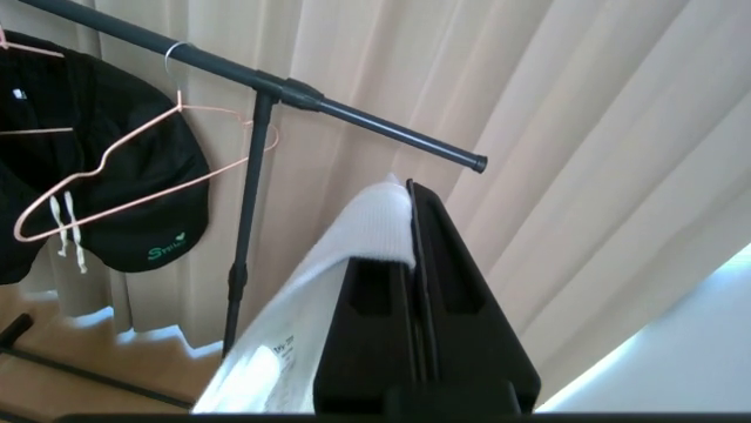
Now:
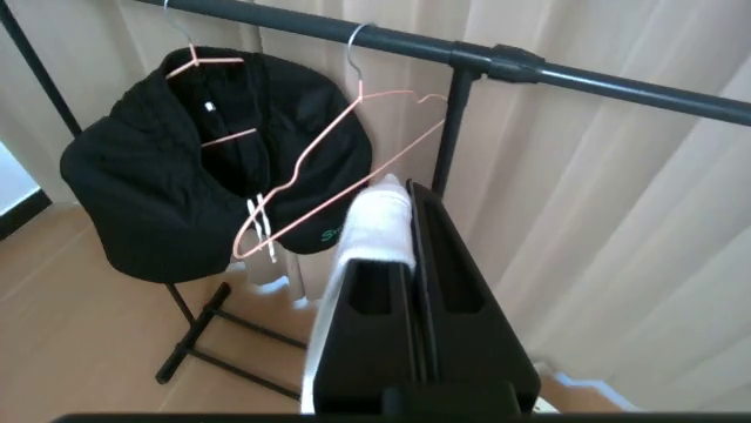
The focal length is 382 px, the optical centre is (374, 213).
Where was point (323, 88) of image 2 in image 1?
[158, 103]
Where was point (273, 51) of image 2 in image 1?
[112, 59]
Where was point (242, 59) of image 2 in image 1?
[63, 55]
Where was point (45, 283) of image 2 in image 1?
out of view
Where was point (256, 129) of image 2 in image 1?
[73, 128]
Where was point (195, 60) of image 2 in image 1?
[3, 43]
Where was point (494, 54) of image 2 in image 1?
[285, 84]
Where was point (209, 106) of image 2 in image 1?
[18, 93]
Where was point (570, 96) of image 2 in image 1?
[380, 142]
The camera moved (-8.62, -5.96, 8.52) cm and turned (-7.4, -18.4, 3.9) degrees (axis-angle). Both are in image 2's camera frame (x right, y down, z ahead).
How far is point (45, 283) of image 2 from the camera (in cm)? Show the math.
Match in image 1: out of view, so can't triangulate
Depth by eye ≈ 146.6 cm
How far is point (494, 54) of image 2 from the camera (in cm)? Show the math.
Match in image 1: (285, 84)
Lens distortion: small
Without the rotation = (285, 84) rotated by (7.4, 18.4, -3.9) degrees = (398, 33)
Shift in x = 398 - 494 = -96 px
Pixels from centre = 398 - 374 = 24 px
Depth = (focal length · move right - pixels from centre · move ahead) / shift = (382 · (-8.62) - 24 · 8.52) / (-96) = (-3292.84 - 204.48) / (-96) = -3497.32 / (-96) = 36.4 cm
